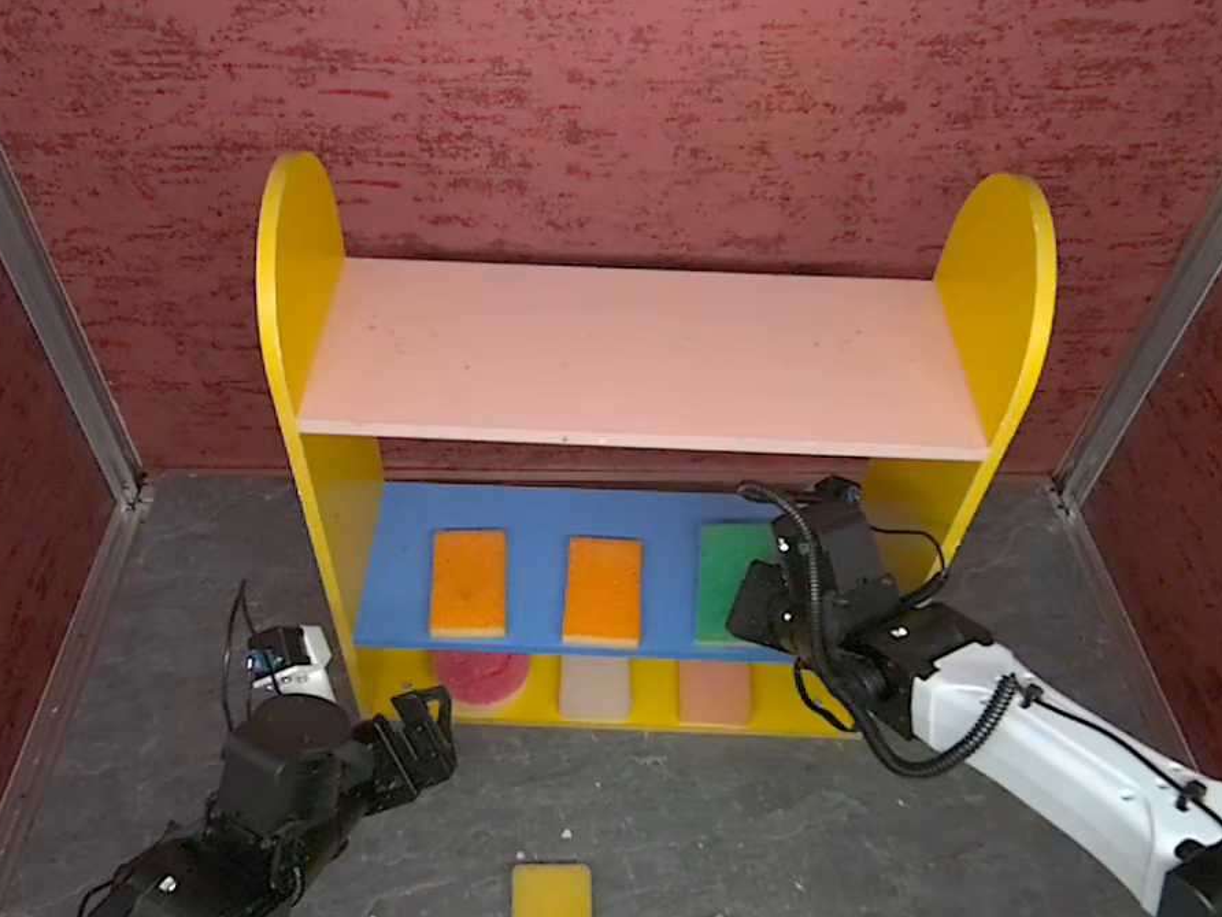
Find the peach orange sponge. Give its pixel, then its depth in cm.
(708, 692), 100.1 cm
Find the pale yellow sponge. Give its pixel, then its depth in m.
(551, 910), 0.879 m
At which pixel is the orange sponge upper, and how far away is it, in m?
(469, 569), 0.939 m
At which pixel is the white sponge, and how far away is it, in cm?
(593, 688), 99.6 cm
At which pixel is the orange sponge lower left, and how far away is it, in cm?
(600, 576), 93.7 cm
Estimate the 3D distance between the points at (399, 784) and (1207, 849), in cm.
46.5
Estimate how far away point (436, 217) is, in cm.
99.2
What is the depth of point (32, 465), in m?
1.06
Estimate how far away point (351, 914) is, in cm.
88.7
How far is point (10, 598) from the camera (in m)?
1.02
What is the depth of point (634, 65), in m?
0.87
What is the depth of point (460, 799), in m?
0.96
